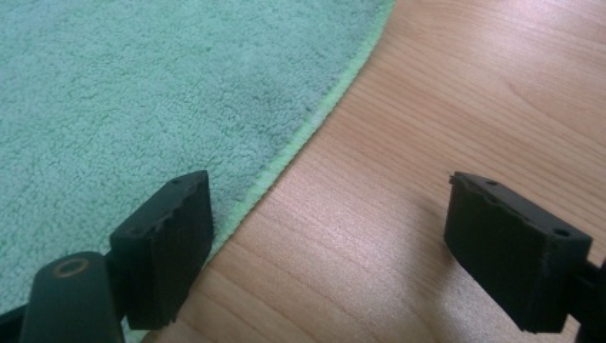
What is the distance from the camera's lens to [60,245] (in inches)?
3.55

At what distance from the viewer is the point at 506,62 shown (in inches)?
5.31

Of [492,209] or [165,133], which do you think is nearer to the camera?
[492,209]

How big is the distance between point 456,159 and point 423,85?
0.114 ft

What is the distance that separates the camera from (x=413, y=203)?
0.359ft

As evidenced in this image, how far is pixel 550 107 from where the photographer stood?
0.126 m

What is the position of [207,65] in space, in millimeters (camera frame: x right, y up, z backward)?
(-40, 45, -131)

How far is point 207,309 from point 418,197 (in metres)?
0.079

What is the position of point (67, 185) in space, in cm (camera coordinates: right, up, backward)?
(-8.3, -0.5, -10.9)

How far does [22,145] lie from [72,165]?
0.022 m

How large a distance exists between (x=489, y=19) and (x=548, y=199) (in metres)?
0.088

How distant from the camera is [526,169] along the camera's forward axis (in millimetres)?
115

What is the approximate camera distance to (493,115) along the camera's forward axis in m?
0.124

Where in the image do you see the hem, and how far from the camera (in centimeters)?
(300, 140), 11.8 centimeters

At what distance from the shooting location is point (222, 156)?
4.43 inches

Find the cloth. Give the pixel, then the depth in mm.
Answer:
(142,92), 125 mm

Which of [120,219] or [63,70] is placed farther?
[63,70]

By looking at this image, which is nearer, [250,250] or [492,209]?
[492,209]

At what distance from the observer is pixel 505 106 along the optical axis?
0.126m
